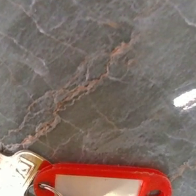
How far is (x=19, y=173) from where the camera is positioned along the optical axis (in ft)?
0.29

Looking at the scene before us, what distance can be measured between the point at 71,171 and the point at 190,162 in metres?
0.04

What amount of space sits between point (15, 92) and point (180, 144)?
57 millimetres

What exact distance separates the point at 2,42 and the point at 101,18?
3.0cm

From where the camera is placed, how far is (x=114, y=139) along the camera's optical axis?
0.285 ft

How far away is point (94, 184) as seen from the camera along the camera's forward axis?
0.09 m

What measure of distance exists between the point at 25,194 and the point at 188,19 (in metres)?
0.08

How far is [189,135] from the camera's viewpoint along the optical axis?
0.288 feet

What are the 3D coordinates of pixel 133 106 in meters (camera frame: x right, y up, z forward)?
(0.011, -0.003, 0.083)

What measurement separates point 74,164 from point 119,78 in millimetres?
34

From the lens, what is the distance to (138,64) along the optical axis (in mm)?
79

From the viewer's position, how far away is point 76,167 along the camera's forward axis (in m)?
0.09

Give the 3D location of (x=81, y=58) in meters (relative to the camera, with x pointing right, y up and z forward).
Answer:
(-0.005, 0.012, 0.078)

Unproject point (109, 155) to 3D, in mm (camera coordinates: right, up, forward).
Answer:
(4, -20, 89)

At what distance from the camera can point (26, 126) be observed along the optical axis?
0.278 feet

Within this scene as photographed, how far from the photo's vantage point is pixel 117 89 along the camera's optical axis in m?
0.08

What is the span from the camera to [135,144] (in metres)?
0.09
